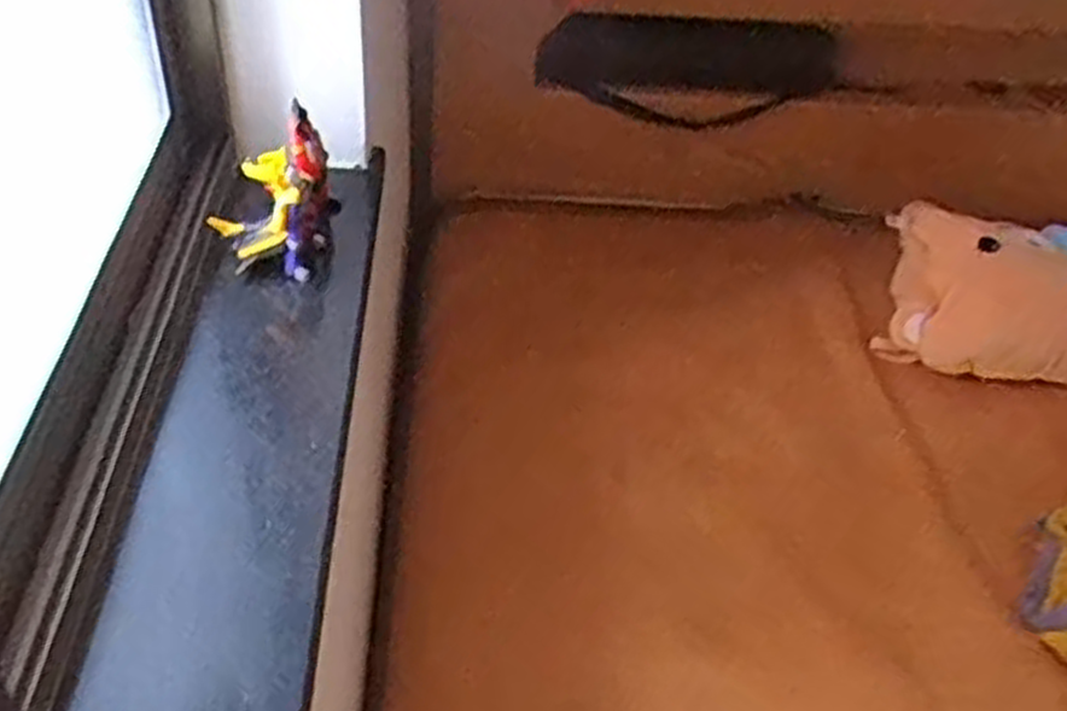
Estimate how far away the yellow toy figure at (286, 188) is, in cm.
94.9
